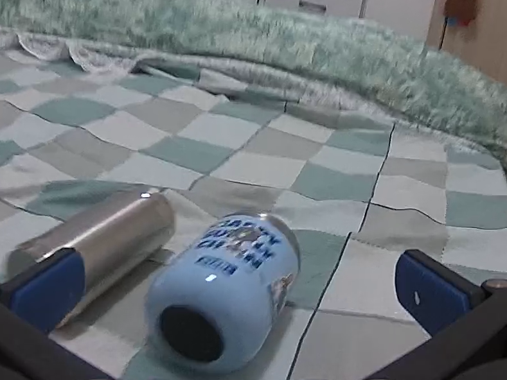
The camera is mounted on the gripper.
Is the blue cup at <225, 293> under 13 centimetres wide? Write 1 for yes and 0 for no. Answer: 1
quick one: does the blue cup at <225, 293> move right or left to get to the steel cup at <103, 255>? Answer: Left
